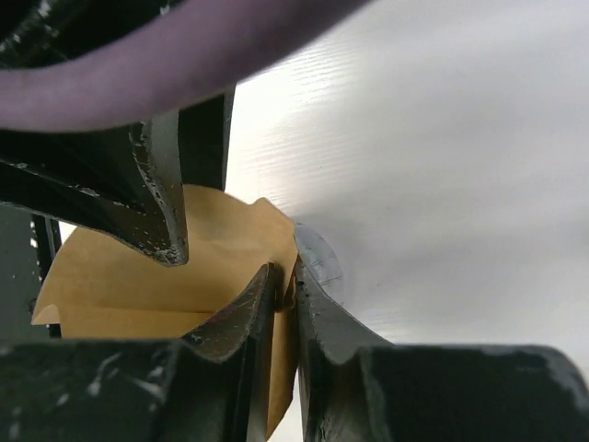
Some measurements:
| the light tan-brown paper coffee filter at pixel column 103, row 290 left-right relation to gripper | left |
